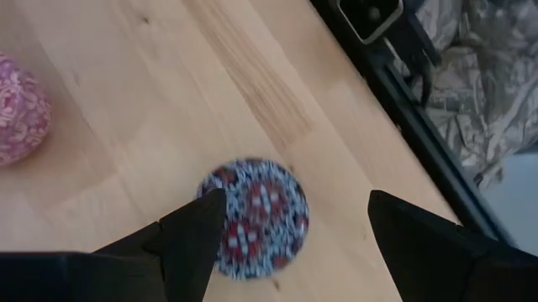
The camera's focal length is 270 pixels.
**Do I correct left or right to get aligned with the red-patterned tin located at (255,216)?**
left

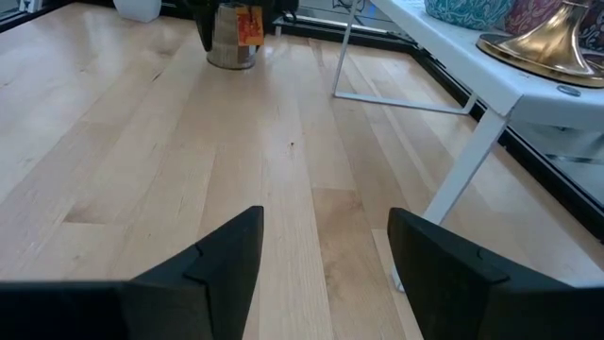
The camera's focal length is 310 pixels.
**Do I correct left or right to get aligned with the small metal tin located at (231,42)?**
left

